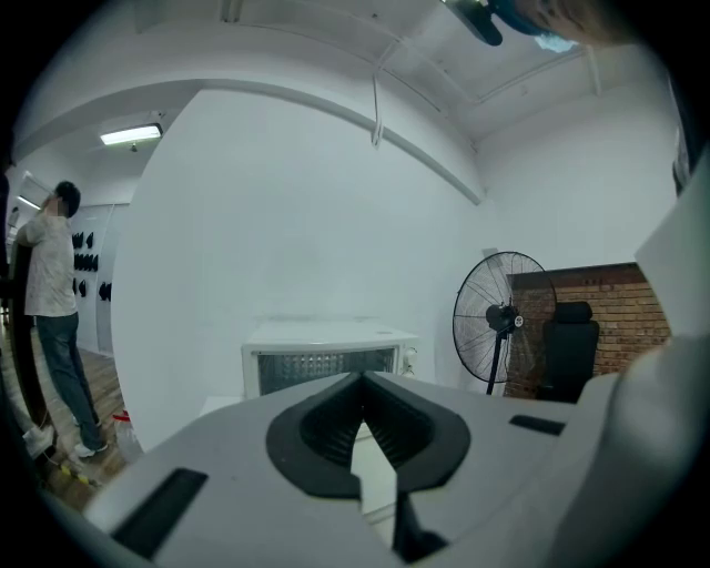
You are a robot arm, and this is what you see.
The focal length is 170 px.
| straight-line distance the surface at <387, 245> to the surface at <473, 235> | 39.3 inches |
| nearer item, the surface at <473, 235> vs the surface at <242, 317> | the surface at <242, 317> |
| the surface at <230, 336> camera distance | 18.3 inches |
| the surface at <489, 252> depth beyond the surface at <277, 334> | 36.7 inches |
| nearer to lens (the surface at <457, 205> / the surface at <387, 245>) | the surface at <387, 245> |
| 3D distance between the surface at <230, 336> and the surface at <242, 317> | 3.1 inches |
